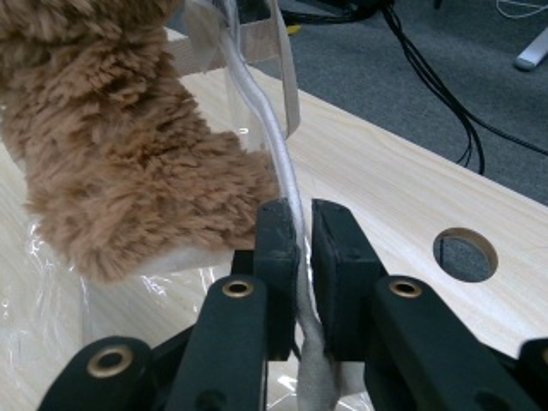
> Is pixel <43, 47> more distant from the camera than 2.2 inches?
yes
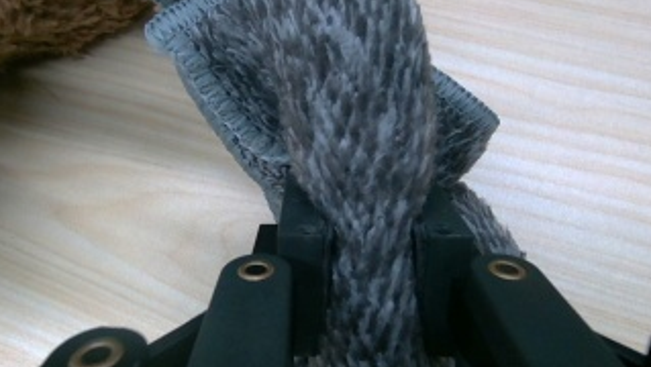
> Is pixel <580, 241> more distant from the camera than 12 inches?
no
